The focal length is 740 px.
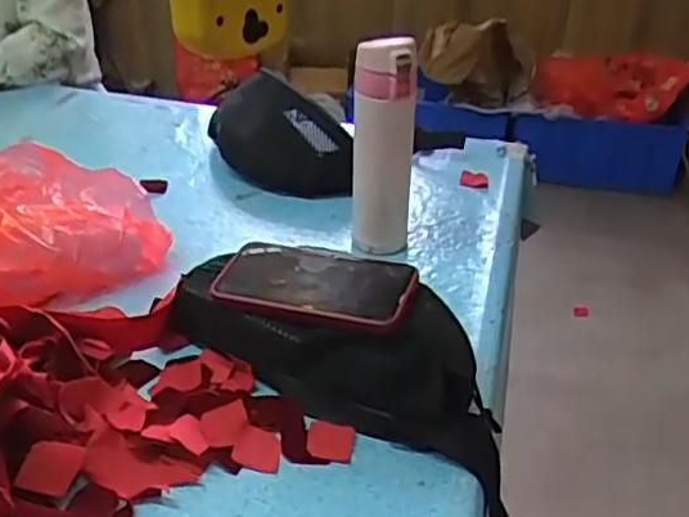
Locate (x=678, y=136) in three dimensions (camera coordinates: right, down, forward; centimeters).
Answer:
(104.7, -38.1, 230.3)

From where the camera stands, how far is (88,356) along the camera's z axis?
624 mm

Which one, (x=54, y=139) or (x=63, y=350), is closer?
(x=63, y=350)

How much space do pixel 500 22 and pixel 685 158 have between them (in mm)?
771

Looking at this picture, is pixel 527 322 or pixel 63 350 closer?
pixel 63 350

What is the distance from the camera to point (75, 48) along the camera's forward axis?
1183 millimetres

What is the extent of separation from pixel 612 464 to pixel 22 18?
1.34 meters

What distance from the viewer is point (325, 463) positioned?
1.798 feet

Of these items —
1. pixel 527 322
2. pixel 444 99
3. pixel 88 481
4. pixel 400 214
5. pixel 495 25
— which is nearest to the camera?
pixel 88 481

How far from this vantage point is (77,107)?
110.4 cm

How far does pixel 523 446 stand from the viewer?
4.774ft

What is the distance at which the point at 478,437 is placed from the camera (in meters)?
0.57

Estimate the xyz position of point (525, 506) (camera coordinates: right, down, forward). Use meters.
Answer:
(0.332, 0.455, 1.355)

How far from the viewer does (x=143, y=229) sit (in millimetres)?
734

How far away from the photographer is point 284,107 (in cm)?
97.4

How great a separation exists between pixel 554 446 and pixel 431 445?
1.00 meters

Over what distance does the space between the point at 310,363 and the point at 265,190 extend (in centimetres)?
35.4

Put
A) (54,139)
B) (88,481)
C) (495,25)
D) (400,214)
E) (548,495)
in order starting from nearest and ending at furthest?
1. (88,481)
2. (400,214)
3. (54,139)
4. (548,495)
5. (495,25)

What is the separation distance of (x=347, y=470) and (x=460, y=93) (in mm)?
2169

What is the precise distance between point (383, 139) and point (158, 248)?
0.25m

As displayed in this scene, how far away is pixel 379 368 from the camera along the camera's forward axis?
0.58 m

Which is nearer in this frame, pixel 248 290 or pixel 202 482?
pixel 202 482

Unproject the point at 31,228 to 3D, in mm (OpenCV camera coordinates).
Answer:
(-282, -27, 675)
